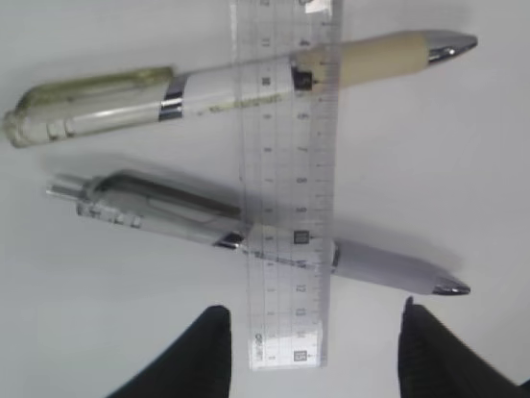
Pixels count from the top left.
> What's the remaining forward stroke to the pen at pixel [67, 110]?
34 mm
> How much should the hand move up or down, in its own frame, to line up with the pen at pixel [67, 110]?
up by 52 mm
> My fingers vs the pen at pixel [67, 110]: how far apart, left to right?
left by 70 mm
